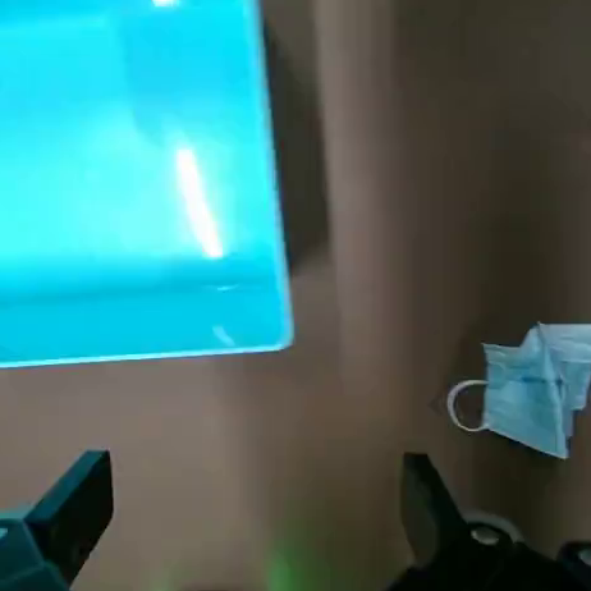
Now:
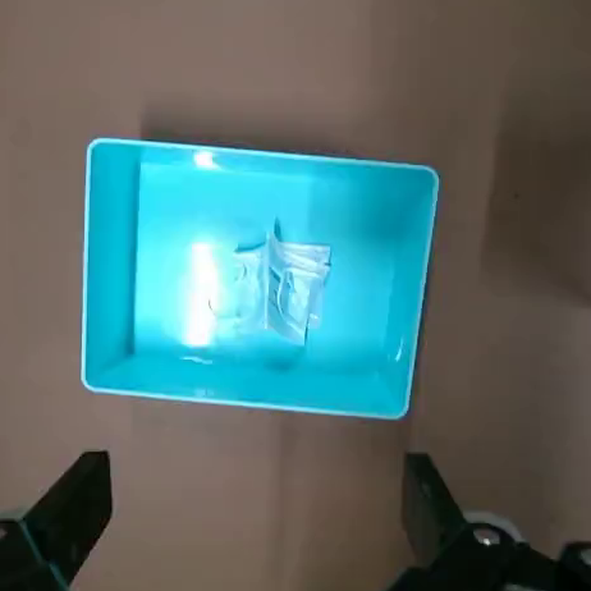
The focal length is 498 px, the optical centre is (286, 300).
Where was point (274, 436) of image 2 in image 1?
[175, 370]
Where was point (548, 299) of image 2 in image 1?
[505, 129]
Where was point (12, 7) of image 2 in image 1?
out of view
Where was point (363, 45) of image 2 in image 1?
out of view
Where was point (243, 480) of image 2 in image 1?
[156, 421]
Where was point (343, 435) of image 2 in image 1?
[257, 356]
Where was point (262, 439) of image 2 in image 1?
[163, 375]
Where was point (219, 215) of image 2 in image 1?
[9, 100]
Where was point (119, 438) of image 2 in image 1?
[4, 397]
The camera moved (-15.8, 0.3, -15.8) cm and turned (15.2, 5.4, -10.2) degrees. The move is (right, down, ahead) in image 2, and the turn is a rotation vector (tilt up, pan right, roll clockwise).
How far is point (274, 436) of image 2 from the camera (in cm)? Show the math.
Match in image 1: (175, 370)
Lens distortion: small
Without the rotation = (175, 370) rotated by (-15.2, -5.4, 10.2) degrees = (90, 489)
Disparity in x = 90 - 274 = -184 px
Pixels from centre = 90 - 286 = -196 px
Depth = (focal length * move right - pixels from centre * move ahead) / disparity = (498 * (-15.8) - (-196) * (-15.8)) / (-184) = (-7868.4 - 3096.8) / (-184) = -10965.2 / (-184) = 59.6 cm
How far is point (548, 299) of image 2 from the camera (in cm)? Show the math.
Match in image 1: (505, 129)
Lens distortion: small
Without the rotation = (505, 129) rotated by (-15.2, -5.4, 10.2) degrees = (456, 304)
Disparity in x = 456 - 548 = -92 px
Pixels from centre = 456 - 286 = 170 px
Depth = (focal length * move right - pixels from centre * move ahead) / disparity = (498 * (-15.8) - 170 * (-15.8)) / (-92) = (-7868.4 - (-2686)) / (-92) = -5182.4 / (-92) = 56.3 cm
